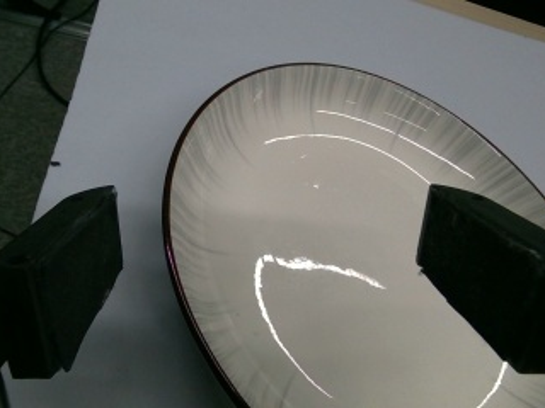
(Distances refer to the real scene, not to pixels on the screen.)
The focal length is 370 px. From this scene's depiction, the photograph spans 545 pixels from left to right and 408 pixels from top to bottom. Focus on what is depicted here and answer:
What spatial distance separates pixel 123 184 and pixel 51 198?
0.026 metres

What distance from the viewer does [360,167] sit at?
18.8 centimetres

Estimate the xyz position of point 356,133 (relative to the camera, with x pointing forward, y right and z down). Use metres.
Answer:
(0.196, 0.043, -0.037)

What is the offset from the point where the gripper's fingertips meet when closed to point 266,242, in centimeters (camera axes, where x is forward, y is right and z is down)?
(3.3, -0.4, 1.3)

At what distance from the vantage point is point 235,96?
0.498 ft

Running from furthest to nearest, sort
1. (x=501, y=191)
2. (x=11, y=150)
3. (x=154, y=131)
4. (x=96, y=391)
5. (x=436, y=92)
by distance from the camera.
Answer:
(x=11, y=150)
(x=436, y=92)
(x=501, y=191)
(x=154, y=131)
(x=96, y=391)

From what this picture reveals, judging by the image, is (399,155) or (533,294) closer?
(533,294)

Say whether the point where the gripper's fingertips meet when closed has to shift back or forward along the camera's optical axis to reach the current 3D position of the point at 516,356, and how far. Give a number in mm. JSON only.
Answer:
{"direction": "back", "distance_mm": 39}

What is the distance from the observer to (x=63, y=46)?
99.7 cm

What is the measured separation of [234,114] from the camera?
154mm

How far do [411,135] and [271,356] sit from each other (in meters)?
0.139

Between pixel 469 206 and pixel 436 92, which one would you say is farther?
pixel 436 92

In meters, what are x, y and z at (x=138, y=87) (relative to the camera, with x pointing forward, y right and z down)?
(0.173, -0.064, -0.056)

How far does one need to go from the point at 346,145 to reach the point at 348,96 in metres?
0.025

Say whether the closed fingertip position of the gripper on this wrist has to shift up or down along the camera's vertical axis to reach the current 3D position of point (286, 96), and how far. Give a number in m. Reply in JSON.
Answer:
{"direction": "up", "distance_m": 0.053}

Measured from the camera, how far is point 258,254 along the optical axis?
14.1cm

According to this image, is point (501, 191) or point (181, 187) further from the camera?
point (501, 191)

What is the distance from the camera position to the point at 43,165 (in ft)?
2.575

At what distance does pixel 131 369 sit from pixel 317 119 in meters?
0.138

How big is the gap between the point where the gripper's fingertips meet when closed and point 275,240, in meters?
0.037

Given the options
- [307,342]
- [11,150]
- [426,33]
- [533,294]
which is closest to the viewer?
[533,294]

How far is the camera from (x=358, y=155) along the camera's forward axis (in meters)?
0.192

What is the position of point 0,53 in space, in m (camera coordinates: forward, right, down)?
(0.910, -0.708, -0.394)

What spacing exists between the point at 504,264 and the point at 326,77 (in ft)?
0.433

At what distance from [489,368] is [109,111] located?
189 mm

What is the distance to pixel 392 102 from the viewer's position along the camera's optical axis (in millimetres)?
197

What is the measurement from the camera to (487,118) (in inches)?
11.01
